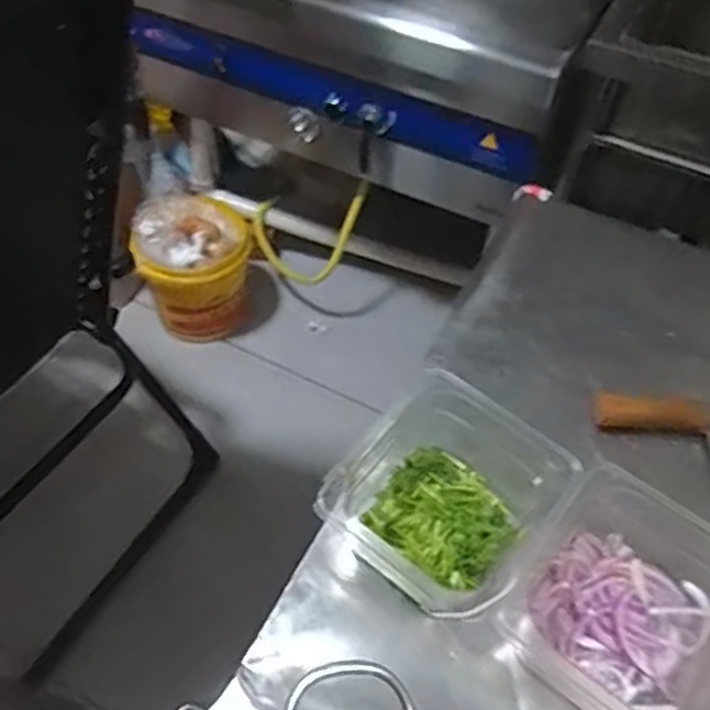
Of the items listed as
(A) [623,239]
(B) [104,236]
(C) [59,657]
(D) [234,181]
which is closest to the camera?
(A) [623,239]

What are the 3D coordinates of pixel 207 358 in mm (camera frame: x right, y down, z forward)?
(-387, 10, 1825)

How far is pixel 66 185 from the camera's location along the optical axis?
35.45 inches

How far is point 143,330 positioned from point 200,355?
0.549 feet

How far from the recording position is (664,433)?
703mm

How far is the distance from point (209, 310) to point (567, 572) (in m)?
1.279

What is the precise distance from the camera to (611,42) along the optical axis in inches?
52.38

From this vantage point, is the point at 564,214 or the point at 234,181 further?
the point at 234,181

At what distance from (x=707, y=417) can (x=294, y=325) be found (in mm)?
1309

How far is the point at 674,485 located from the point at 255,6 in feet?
3.998

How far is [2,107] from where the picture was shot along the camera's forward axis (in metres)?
0.739

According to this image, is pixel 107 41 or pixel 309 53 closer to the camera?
pixel 107 41

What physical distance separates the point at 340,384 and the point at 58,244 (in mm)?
964

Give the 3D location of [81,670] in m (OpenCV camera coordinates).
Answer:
(-0.515, 0.596, 1.314)

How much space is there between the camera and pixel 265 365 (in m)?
1.842

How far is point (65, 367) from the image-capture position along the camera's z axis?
1.672 metres

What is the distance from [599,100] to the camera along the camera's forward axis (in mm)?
1414

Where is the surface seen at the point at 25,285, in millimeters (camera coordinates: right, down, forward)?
(-467, -99, 990)

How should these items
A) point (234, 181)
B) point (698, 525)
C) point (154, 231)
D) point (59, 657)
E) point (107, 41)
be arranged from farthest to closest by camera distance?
point (234, 181) > point (154, 231) > point (59, 657) > point (107, 41) > point (698, 525)

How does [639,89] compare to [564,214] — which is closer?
[564,214]

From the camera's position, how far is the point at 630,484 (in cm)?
56.1

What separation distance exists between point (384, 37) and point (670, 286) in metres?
0.808

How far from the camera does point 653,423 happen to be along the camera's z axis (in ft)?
2.294
